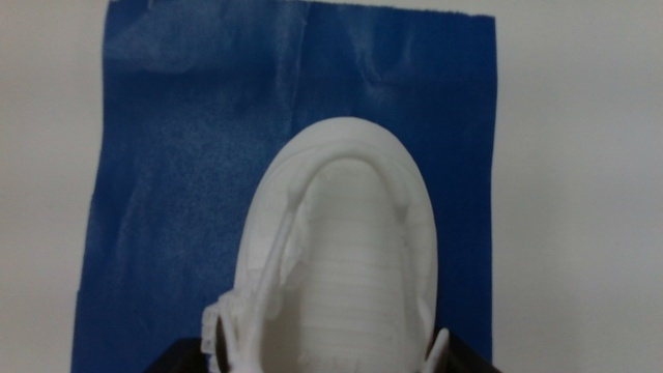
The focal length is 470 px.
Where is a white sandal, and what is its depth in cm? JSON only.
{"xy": [337, 263], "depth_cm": 12.0}
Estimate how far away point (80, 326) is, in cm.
14.9
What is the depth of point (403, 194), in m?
0.135
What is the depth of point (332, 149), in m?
0.133
